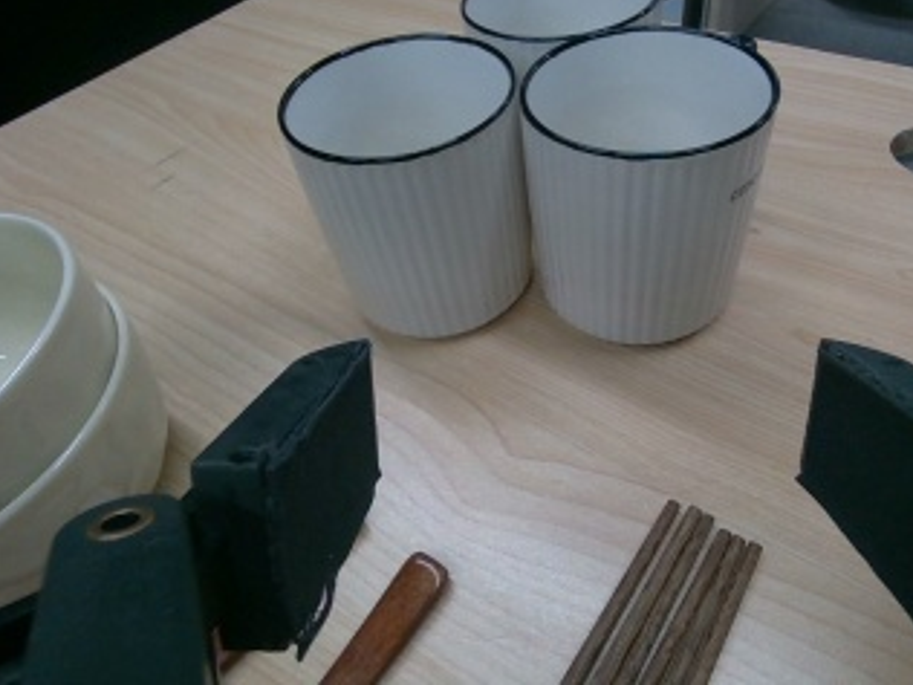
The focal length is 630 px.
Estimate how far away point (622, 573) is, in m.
0.203
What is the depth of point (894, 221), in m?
0.298
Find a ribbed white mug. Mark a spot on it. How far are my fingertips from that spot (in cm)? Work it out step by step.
Where the fingertips would meet: at (585, 374), depth ≈ 11.2 cm
Ribbed white mug: at (400, 117), depth ≈ 26.6 cm
Forward = object depth - fingertip depth = 26.6 - 11.2 = 15.4 cm
Right of the fingertips ≈ -6.6 cm
Down from the fingertips ≈ -10.0 cm
Total distance = √(forward² + right² + down²) = √(15.4² + (-6.6)² + (-10.0)²) = 19.5 cm
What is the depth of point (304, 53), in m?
0.467
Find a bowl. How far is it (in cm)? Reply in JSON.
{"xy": [21, 328], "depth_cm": 22.1}
